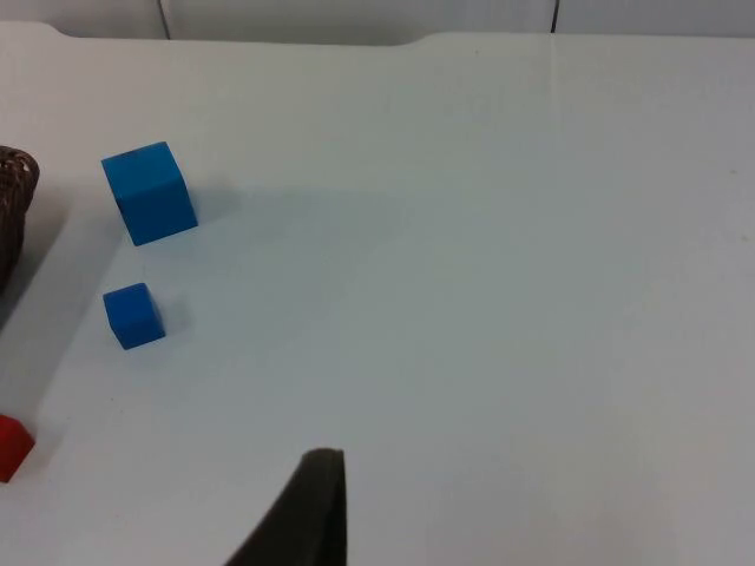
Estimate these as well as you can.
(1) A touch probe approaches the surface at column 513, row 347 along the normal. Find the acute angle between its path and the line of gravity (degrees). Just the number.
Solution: 0
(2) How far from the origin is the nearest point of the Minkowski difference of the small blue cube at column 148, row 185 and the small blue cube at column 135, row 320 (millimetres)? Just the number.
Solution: 64
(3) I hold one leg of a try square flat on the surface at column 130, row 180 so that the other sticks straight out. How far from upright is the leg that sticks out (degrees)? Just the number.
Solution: 1
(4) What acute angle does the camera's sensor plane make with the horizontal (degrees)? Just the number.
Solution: 41
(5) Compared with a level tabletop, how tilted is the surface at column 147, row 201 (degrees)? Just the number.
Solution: 88
